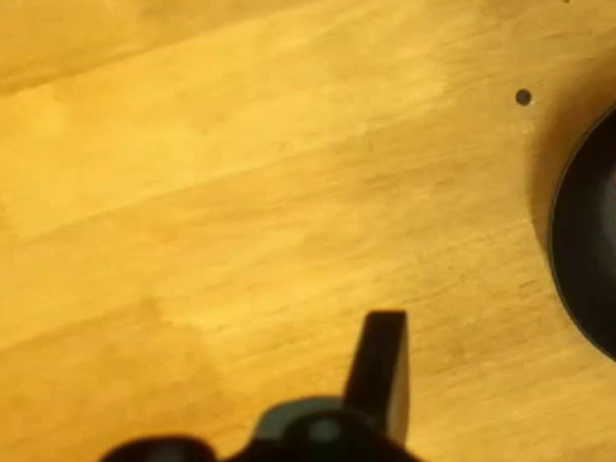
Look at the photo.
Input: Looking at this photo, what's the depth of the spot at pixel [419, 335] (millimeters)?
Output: Depth: 548 millimeters.
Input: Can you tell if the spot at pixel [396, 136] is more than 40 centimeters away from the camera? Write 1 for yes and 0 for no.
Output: 1
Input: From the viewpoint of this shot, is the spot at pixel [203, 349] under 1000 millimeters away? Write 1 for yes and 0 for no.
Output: 1
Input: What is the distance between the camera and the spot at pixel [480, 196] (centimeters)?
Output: Looks like 52.1 centimeters.
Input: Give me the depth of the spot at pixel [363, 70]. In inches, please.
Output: 20.2 inches.
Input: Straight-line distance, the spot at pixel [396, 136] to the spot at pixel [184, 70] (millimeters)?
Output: The distance is about 125 millimeters.
